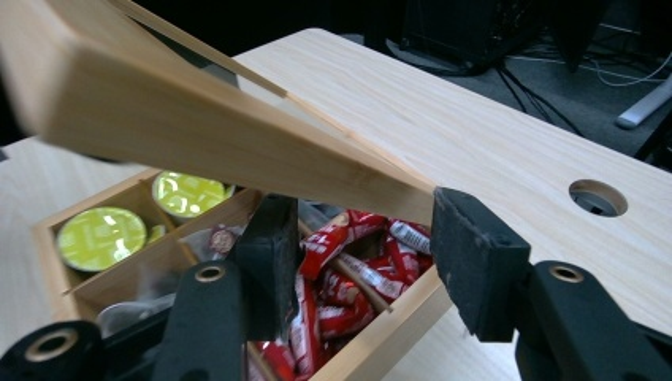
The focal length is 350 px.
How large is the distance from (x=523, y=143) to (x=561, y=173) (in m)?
0.055

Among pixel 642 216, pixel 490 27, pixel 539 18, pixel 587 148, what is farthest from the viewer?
pixel 539 18

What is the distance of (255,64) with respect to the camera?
56.8cm

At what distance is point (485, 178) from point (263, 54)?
42.6 centimetres

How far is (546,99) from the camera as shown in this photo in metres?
1.527

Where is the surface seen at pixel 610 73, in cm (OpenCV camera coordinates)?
(132.5, -55.8, 164.2)

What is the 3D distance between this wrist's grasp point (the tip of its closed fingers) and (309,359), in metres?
0.106

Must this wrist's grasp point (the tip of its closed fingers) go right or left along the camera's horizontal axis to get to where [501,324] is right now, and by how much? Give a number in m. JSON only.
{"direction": "right", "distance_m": 0.027}

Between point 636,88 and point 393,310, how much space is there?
197.3cm

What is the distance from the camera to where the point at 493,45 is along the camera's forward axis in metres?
1.663

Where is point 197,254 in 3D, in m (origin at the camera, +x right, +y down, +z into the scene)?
(-0.091, 0.043, 0.227)

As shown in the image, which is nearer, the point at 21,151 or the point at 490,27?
the point at 21,151

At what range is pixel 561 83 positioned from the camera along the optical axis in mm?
1611

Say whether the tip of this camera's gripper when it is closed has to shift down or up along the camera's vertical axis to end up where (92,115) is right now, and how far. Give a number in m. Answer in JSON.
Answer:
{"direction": "up", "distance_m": 0.016}

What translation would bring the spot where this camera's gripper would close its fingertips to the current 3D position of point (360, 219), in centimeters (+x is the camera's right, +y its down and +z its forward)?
(0.8, 1.4, 12.2)

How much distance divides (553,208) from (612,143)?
1.308 meters

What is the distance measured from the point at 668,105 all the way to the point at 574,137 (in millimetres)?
1563

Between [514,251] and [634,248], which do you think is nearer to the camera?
[514,251]

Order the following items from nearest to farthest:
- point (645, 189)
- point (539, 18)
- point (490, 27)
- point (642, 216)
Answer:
point (642, 216) → point (645, 189) → point (490, 27) → point (539, 18)

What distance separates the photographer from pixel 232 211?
259mm

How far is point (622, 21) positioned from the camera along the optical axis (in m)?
1.742

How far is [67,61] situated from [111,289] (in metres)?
0.238

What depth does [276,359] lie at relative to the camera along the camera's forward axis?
18.1 centimetres

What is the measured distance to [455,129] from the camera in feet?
1.380

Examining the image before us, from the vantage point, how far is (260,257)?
70 mm

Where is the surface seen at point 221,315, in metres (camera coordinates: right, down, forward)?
(-0.019, 0.020, 0.056)

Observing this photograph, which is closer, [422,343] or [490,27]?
[422,343]
